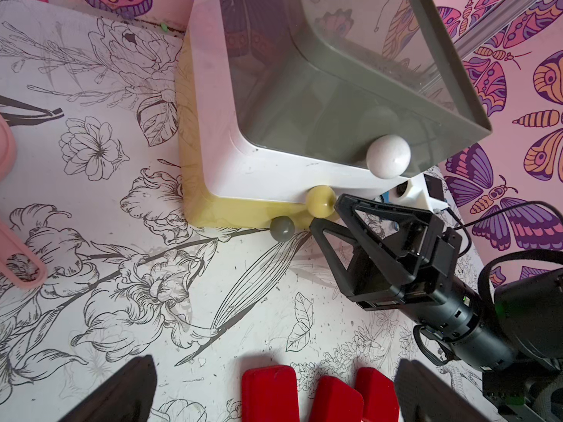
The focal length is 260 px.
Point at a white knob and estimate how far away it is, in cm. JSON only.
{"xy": [388, 152], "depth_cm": 18.1}
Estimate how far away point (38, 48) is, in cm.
25.6
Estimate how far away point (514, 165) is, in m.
0.585
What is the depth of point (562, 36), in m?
0.504
